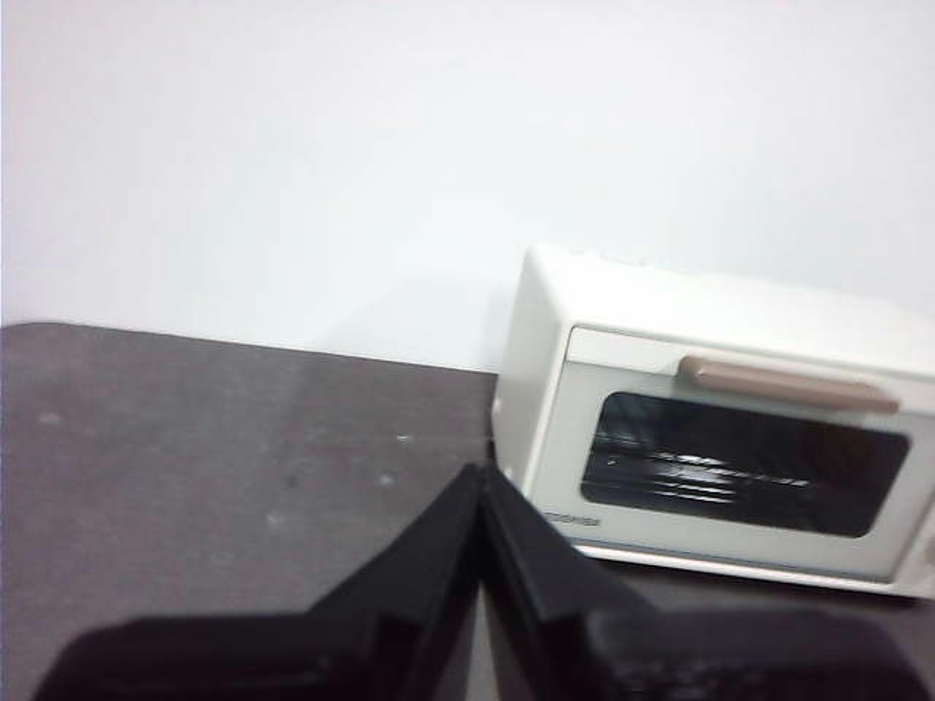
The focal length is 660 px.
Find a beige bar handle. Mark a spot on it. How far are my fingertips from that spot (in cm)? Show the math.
Where the fingertips would meet: pixel (483, 510), depth ≈ 12.3 cm
Beige bar handle: pixel (719, 376), depth ≈ 40.3 cm
Forward = object depth - fingertip depth = 40.3 - 12.3 = 28.0 cm
Right of the fingertips ≈ 14.5 cm
Down from the fingertips ≈ -1.5 cm
Straight-line distance = sqrt(forward^2 + right^2 + down^2) = sqrt(28.0^2 + 14.5^2 + (-1.5)^2) = 31.6 cm
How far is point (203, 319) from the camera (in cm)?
75.5
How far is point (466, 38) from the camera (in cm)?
67.1
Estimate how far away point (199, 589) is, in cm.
41.6
